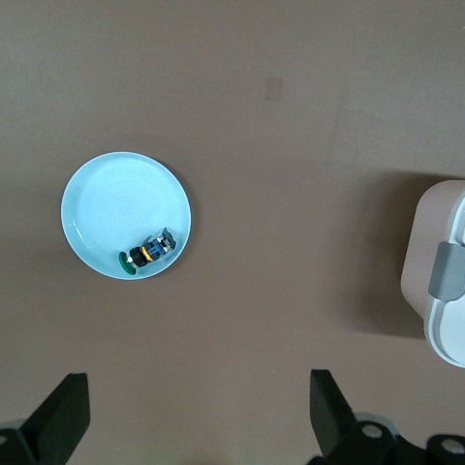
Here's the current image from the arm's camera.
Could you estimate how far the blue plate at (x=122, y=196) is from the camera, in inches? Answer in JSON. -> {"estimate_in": 21.3}
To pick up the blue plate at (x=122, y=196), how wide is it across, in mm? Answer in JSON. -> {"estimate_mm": 184}
